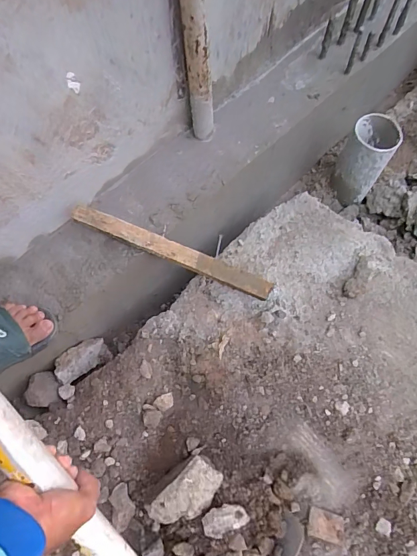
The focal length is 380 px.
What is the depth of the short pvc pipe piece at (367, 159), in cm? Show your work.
Edges: (393, 118), (338, 200)
Real span ≈ 25.6 cm
Span in the image = √((393 - 338)² + (200 - 118)²) = 99 px
Distance from the camera = focal length · real span / span in the image = 380 · 25.6 / 99 = 98.3 cm
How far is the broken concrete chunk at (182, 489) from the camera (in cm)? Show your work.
Edges: (208, 459), (157, 523)
Real span ≈ 13.3 cm
Span in the image = √((208 - 157)² + (523 - 459)²) = 82 px
Distance from the camera = focal length · real span / span in the image = 380 · 13.3 / 82 = 61.6 cm
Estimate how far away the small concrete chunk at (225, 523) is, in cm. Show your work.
Edges: (203, 531), (245, 510)
Real span ≈ 7.4 cm
Span in the image = √((245 - 203)² + (531 - 510)²) = 47 px
Distance from the camera = focal length · real span / span in the image = 380 · 7.4 / 47 = 59.8 cm
